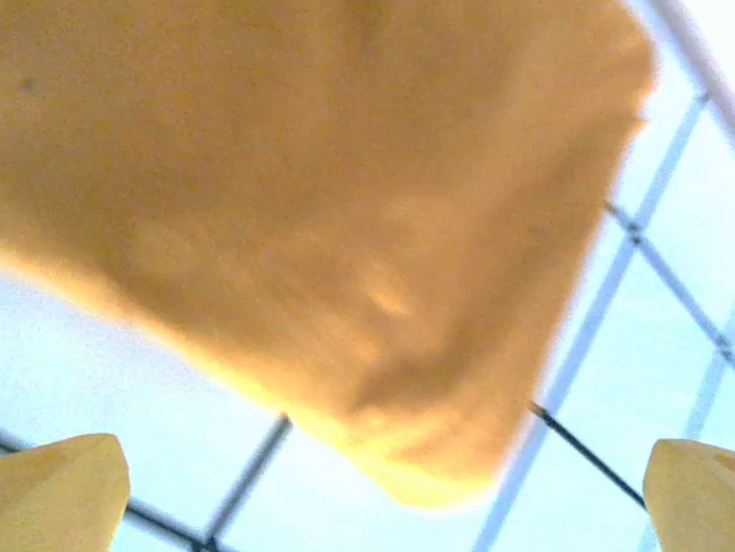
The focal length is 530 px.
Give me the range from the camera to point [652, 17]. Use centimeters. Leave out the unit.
25.4
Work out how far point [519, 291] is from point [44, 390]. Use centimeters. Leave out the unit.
13.2
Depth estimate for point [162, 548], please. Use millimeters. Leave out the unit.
148
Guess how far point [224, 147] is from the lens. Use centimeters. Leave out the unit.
12.2
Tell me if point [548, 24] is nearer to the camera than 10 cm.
No.
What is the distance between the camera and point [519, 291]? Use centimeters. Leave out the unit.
15.5
